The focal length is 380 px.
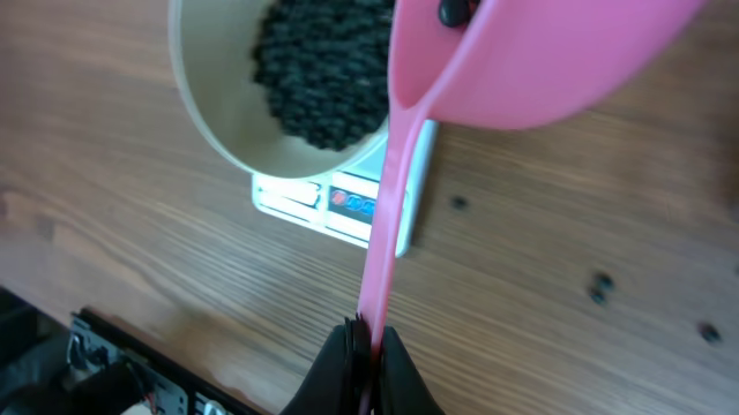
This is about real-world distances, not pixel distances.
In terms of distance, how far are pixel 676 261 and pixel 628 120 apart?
0.320ft

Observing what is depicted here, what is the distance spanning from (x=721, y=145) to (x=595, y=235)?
0.281ft

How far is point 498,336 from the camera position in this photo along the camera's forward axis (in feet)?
0.99

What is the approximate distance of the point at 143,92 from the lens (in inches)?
16.05

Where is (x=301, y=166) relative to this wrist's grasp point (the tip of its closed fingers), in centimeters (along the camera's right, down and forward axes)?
(-4.2, -6.2, 15.2)

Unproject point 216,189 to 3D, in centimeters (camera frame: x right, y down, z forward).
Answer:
(-15.7, -1.8, 39.4)

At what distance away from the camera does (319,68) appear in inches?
9.64

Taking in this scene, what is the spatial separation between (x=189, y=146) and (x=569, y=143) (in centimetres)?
35.6

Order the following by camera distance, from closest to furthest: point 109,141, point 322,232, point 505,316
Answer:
point 505,316 < point 322,232 < point 109,141

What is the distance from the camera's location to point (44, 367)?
2.17 m

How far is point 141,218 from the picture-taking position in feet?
1.49

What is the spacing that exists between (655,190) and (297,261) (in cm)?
29.3

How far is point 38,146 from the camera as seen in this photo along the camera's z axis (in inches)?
20.19

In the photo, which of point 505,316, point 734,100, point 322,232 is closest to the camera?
point 734,100

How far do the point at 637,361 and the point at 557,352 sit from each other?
2.04 inches

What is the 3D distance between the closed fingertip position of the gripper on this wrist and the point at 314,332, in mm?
306

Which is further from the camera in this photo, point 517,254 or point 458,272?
point 458,272

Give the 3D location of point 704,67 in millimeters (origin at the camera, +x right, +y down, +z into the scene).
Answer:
(198, -82, 217)

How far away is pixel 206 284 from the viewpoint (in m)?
0.43

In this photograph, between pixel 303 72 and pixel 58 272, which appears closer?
pixel 303 72

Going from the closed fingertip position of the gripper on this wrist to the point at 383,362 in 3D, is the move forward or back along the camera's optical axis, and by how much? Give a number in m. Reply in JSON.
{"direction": "back", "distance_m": 0.024}

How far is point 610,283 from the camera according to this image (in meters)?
0.26

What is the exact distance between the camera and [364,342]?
8.1cm

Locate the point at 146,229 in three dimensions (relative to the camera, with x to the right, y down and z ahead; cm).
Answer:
(-26.9, 2.8, 45.6)

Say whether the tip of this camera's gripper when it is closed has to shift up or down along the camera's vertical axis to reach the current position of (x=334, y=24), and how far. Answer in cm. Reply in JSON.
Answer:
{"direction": "up", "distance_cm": 15.1}

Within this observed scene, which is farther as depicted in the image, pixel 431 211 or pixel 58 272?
pixel 58 272

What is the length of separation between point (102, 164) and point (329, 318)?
0.35 m
